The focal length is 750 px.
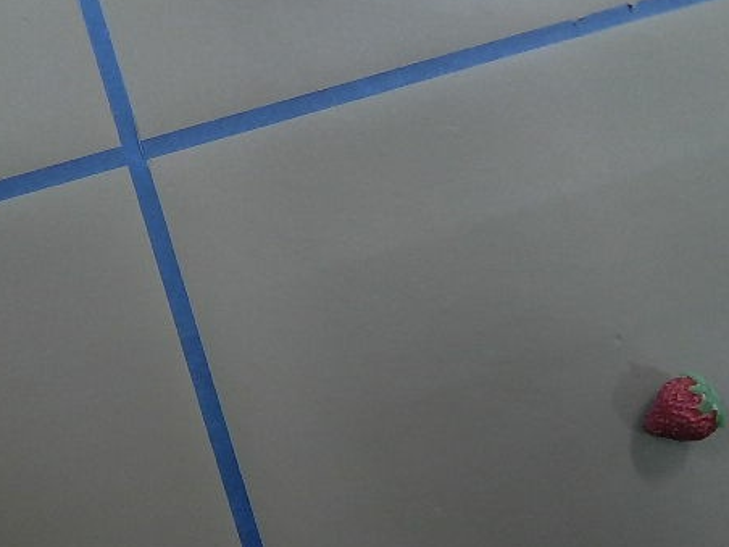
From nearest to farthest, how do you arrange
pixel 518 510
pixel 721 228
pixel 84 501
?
pixel 84 501
pixel 518 510
pixel 721 228

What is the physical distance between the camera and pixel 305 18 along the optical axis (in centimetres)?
38.4

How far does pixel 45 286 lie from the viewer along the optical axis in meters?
0.357

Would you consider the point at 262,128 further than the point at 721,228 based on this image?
No

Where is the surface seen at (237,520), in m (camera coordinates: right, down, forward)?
(-0.062, 0.121, 0.360)

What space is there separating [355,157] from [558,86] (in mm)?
112

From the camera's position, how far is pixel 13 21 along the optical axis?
0.366m

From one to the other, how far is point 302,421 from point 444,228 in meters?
0.120

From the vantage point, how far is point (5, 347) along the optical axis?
0.353m

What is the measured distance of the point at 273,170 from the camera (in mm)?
376

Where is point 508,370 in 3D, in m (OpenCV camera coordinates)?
(0.073, 0.049, 0.382)

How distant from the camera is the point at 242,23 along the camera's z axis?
38.0cm

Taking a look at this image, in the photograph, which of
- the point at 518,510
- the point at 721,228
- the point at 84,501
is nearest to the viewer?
the point at 84,501

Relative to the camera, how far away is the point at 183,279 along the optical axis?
1.201ft

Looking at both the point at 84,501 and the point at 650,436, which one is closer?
the point at 84,501

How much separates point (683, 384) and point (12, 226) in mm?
336

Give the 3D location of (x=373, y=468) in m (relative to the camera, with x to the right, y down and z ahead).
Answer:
(0.004, 0.097, 0.370)

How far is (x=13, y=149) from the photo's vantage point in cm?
36.1

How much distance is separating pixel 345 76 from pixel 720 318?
229mm

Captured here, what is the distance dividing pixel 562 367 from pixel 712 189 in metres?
0.122

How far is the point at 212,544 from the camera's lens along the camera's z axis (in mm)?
357

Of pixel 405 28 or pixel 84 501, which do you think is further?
pixel 405 28

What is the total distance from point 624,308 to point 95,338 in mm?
266
